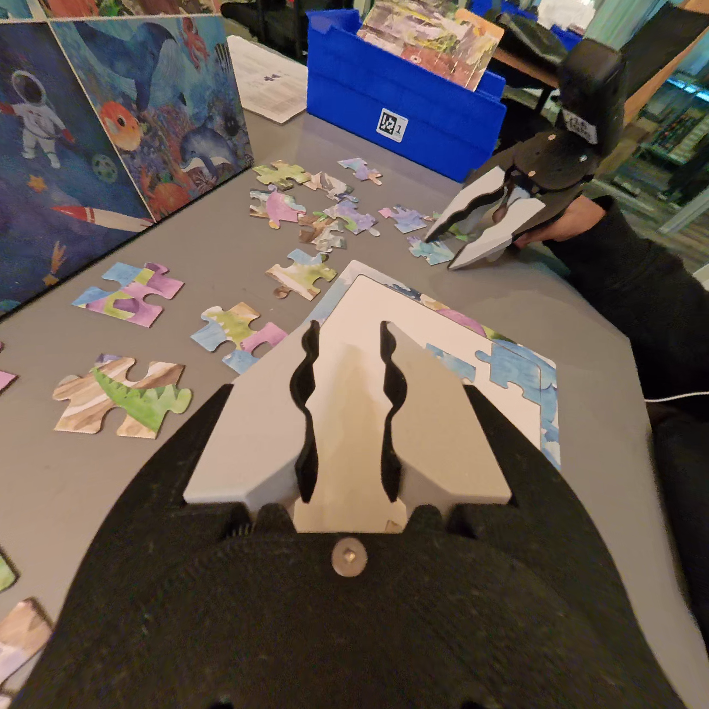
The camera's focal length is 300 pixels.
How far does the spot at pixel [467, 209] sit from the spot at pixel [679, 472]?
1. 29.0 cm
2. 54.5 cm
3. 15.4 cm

1. 29.0 cm

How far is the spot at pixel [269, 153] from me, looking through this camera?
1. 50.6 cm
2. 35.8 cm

2. 35.8 cm

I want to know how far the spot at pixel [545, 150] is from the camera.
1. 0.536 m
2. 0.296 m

2. 0.296 m

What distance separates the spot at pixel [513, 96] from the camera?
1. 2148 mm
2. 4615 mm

1. 2148 mm

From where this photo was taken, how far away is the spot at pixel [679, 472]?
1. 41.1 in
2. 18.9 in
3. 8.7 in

3. 8.7 in

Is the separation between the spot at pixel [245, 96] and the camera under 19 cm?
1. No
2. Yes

1. No

